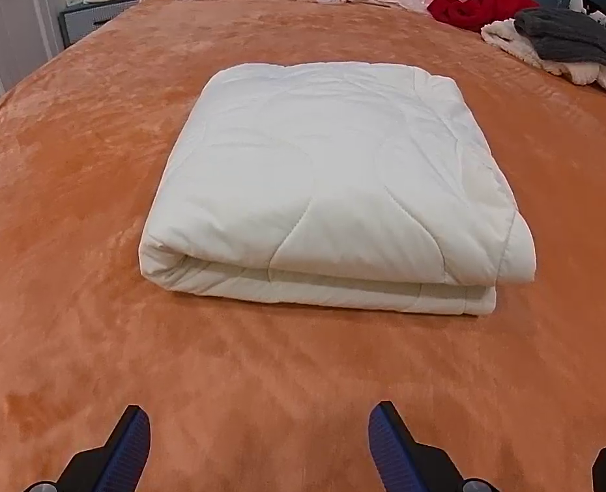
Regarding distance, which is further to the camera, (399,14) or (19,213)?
(399,14)

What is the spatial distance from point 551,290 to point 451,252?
0.544 feet

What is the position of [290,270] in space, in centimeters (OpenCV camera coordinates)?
(-0.8, 1.5, 25.0)

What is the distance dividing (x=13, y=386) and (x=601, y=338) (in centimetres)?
47.3

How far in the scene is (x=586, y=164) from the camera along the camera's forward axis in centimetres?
51.5

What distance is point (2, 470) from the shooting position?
17.3cm

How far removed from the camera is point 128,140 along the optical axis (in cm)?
43.3

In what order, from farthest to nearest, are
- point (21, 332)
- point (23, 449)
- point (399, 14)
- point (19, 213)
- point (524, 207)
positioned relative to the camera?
point (399, 14)
point (524, 207)
point (19, 213)
point (21, 332)
point (23, 449)

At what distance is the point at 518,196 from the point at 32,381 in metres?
0.491

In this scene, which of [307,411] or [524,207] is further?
[524,207]

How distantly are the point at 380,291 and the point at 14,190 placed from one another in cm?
39.5

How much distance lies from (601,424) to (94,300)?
401 mm

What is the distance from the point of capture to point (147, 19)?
3.013 ft

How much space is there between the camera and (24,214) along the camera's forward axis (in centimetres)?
33.9

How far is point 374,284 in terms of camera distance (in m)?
0.263

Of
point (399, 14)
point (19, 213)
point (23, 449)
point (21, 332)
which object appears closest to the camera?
point (23, 449)

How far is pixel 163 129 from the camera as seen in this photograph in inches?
17.88

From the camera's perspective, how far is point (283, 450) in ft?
0.684

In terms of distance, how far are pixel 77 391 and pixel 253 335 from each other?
0.124 metres

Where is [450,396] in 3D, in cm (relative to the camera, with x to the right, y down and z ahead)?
(9.8, 9.4, 23.9)

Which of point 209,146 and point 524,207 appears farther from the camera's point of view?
point 524,207

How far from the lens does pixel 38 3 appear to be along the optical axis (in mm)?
1251

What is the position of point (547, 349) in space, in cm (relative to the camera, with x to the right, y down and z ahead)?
(19.4, 7.2, 27.0)
